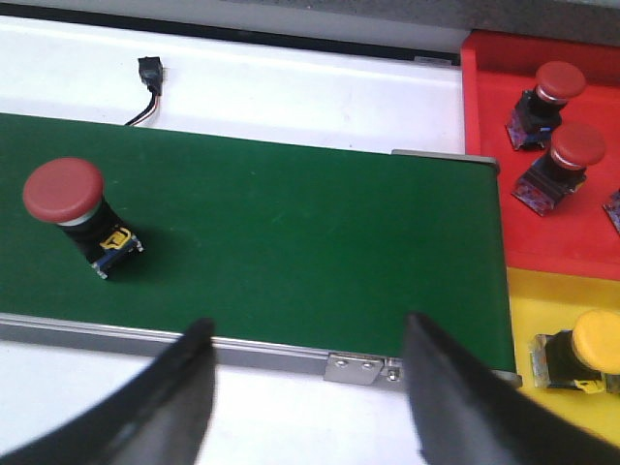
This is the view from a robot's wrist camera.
- To get the smooth red tray located at (x=575, y=239) centred in the shot as soon as possible, should the camera turn right or left?
- Right
- Suppose the right side of the image were blacked out. Would the part of the yellow plastic tray located at (x=547, y=300) be hidden?
- Yes
